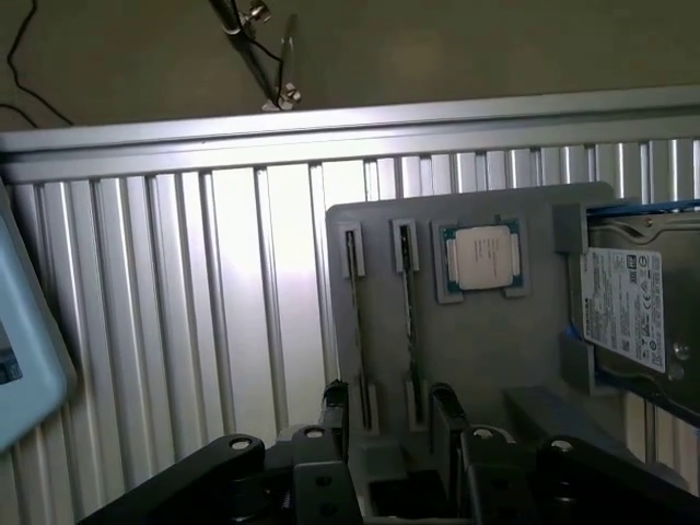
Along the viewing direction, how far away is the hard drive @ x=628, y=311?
about 23.7 cm
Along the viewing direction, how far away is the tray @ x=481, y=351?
about 31.0 cm
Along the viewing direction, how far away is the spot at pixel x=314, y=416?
about 32.0 cm
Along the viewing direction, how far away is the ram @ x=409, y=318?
about 30.0 cm
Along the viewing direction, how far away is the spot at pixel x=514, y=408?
about 29.6 cm
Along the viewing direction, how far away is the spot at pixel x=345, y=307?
about 30.4 cm
